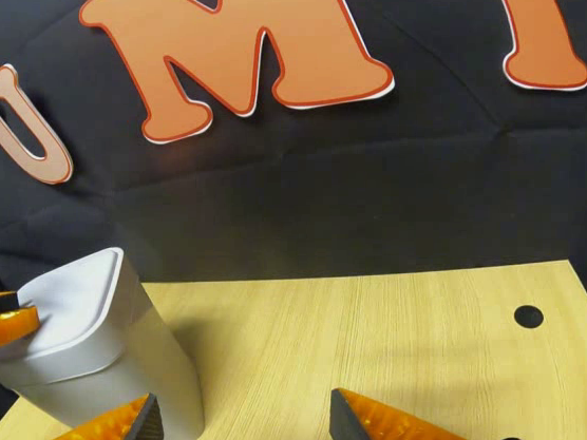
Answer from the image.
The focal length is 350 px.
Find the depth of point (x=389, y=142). 0.483 m
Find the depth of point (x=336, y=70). 0.428 m
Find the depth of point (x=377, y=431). 0.102 m
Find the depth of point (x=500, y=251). 0.555 m
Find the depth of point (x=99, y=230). 0.667 m
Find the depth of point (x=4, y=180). 0.619 m
